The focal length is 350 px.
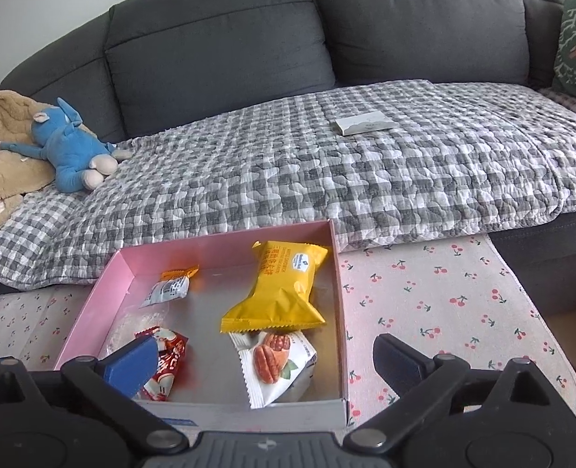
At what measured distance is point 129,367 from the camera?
0.317 feet

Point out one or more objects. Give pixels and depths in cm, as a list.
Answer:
- walnut-print white packet (274, 362): 21.1 cm
- large yellow packet (284, 287): 24.2 cm

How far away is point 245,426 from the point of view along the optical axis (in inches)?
8.47

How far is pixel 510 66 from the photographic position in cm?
69.6

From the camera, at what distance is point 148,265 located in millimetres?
386

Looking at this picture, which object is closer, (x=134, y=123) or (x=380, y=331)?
(x=380, y=331)

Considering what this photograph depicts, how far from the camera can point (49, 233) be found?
53.3cm

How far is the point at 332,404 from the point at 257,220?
0.236 m

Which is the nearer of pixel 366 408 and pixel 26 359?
pixel 366 408

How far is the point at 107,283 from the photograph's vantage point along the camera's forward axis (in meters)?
0.344

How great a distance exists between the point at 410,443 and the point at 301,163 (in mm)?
383

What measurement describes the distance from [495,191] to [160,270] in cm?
40.7

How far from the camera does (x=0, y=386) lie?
2.29 inches

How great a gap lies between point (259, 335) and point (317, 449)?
7.11 inches

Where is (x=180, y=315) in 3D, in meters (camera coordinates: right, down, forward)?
(-0.109, 0.082, 0.333)

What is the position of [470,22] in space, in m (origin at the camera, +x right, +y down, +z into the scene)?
(0.467, -0.541, 0.663)

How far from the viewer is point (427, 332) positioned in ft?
0.876

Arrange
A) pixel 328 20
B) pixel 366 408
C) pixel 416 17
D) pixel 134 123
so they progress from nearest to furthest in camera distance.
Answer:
pixel 366 408
pixel 416 17
pixel 328 20
pixel 134 123
